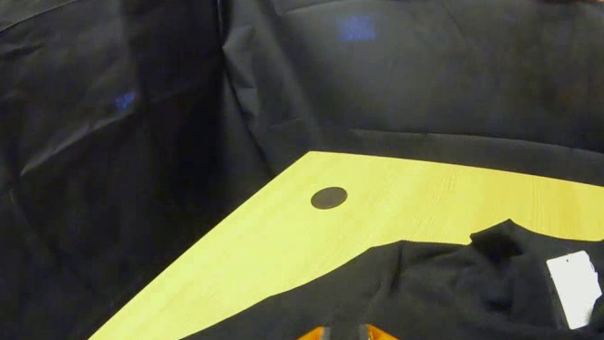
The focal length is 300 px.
Question: Compared with pixel <282, 289>, is pixel <188, 58> farther from the camera?
Options: No | Yes
Answer: Yes

Question: When you look at this photo, can you tell me which of the two, pixel <209, 47> or pixel <580, 220>, is positioned farther away from the camera that took it?
Options: pixel <209, 47> | pixel <580, 220>
Answer: pixel <209, 47>

Question: How far is it from pixel <188, 58> over to pixel <333, 88>?
Options: 39 centimetres | 72 centimetres
Answer: 39 centimetres

Question: Range to pixel <379, 136>?
Options: 32 centimetres | 146 centimetres | 68 centimetres
Answer: 68 centimetres

Question: Estimate how far from the lens pixel <333, 88> is.
Options: 22 centimetres | 39 centimetres | 12 centimetres | 69 centimetres
Answer: 69 centimetres

Question: Where along the depth axis is pixel <271, 43>, counting from the camera?
Options: 72 centimetres | 118 centimetres
Answer: 72 centimetres

